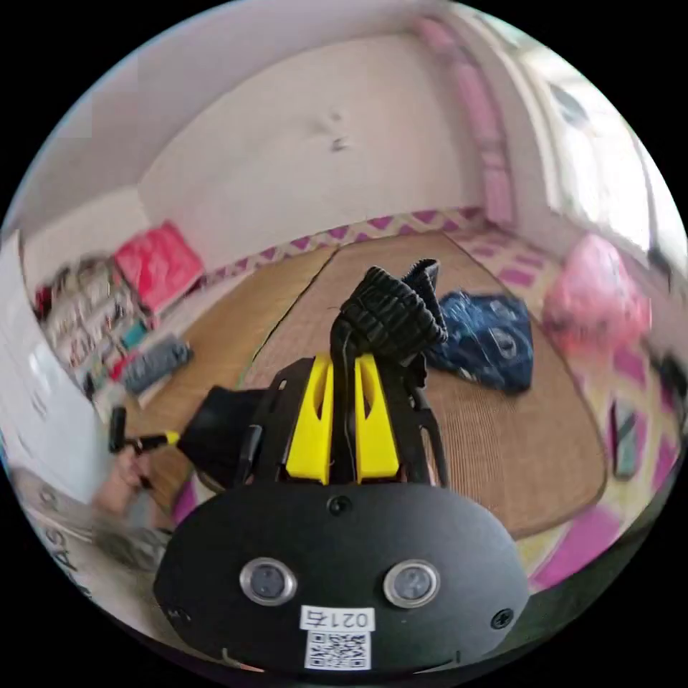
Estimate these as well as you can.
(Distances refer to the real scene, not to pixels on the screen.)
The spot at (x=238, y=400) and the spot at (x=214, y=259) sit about 2.6 m from each other.
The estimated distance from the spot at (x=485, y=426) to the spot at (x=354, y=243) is 1.9 m.
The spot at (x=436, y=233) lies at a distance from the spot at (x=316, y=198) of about 1.2 m.
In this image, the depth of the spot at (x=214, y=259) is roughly 2.2 m.
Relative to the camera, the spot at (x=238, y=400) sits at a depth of 0.5 m.
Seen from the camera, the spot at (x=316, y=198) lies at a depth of 1.6 m.
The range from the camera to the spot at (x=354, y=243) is 1.8 m.
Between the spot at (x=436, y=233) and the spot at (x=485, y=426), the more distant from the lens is the spot at (x=436, y=233).
